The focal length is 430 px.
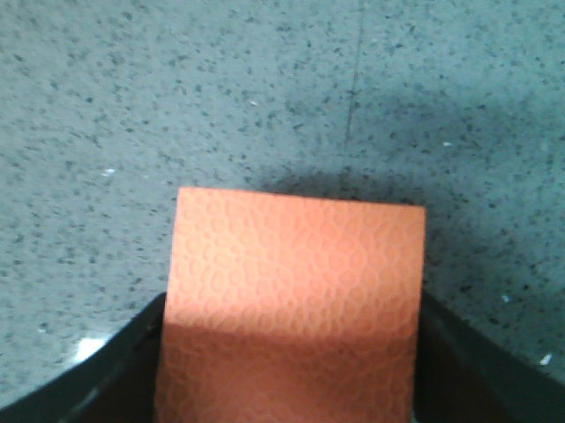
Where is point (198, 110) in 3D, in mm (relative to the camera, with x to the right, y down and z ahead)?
(-33, -37, 179)

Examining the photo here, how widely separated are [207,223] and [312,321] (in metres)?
0.029

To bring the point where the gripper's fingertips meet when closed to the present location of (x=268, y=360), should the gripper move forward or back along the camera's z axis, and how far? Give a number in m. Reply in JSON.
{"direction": "back", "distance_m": 0.030}

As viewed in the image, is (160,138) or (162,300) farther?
(160,138)

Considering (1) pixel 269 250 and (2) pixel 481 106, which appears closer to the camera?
(1) pixel 269 250

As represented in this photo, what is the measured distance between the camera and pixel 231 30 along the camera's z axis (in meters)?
0.183

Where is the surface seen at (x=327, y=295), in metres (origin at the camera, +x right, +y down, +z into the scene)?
(0.010, 0.019, 0.087)

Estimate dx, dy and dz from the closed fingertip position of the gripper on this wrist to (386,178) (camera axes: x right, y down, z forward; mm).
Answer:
(38, -41, 53)

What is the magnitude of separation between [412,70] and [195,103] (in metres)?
0.089

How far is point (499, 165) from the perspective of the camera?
0.166m

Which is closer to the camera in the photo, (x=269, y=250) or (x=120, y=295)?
(x=269, y=250)

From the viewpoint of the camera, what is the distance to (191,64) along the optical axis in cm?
18.2

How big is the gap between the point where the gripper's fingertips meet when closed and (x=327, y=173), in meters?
0.071

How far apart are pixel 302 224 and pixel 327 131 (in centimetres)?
9.1

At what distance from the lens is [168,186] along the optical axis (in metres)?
0.176

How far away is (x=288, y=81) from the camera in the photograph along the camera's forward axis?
0.582 ft

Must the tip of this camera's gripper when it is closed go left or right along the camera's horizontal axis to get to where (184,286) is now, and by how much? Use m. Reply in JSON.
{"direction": "left", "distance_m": 0.023}

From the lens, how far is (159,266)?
0.171 metres

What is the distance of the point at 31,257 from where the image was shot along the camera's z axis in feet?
0.577

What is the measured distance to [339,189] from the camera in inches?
6.69

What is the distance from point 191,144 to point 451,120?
104mm

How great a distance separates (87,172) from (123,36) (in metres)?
0.060

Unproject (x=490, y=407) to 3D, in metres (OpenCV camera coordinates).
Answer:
(0.031, 0.030, 0.064)

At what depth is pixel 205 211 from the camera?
0.299 ft

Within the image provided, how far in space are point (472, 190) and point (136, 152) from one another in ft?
0.437
